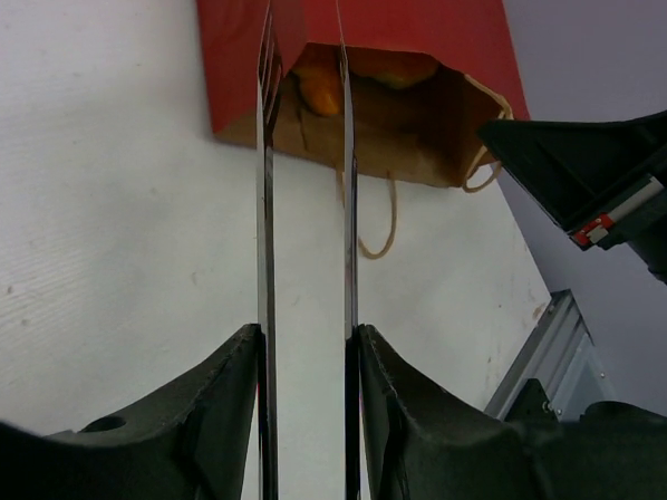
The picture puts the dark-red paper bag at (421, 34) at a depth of 12.0 in.
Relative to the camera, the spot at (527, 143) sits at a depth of 10.4 in.
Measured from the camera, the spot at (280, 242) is 13.7 in away.
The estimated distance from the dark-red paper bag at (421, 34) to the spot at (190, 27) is 7.1 in.
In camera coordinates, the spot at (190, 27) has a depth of 13.6 in.
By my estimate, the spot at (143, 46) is 12.4 in from the camera.
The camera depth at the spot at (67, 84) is 10.8 in.
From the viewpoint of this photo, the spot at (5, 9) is 10.4 in away.
